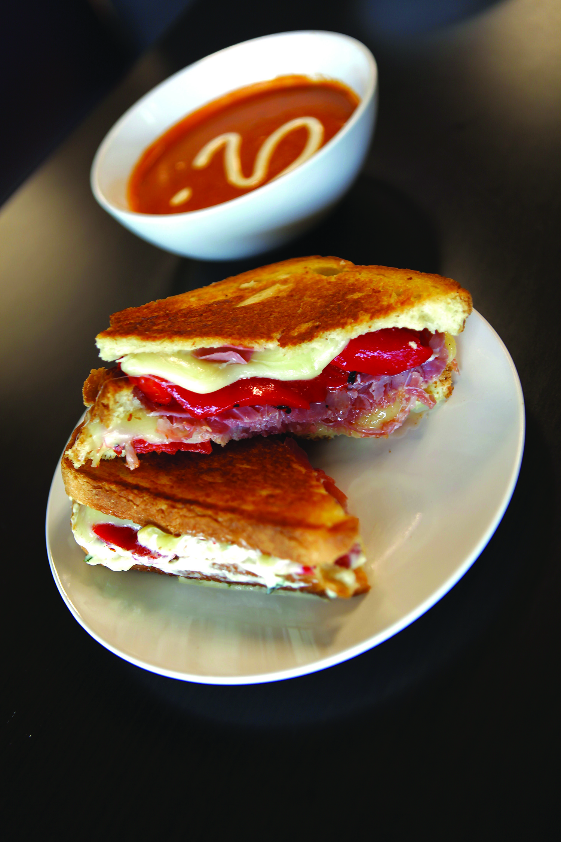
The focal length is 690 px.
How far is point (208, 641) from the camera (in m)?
0.23
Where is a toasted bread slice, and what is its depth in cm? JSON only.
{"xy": [290, 308], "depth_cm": 27.6}
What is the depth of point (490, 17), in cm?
40.2
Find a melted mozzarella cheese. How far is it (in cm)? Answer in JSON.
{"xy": [234, 372], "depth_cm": 26.8}
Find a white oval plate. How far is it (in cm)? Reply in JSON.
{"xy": [399, 531], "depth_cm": 23.7}
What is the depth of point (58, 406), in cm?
35.1
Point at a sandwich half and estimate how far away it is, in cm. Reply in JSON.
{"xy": [274, 360], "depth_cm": 26.4}
